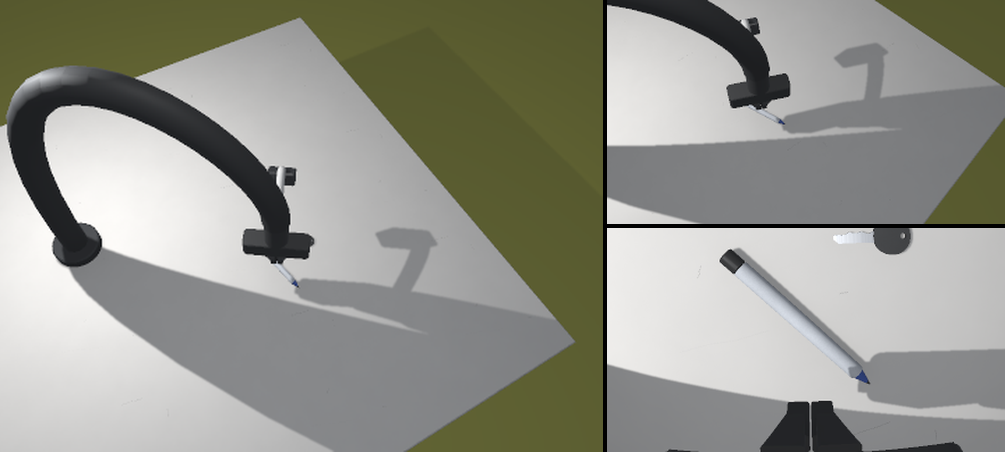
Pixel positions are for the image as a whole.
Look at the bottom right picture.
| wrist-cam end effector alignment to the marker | left: 10 millimeters and up: 33 millimeters |
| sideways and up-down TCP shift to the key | right: 46 millimeters and up: 82 millimeters |
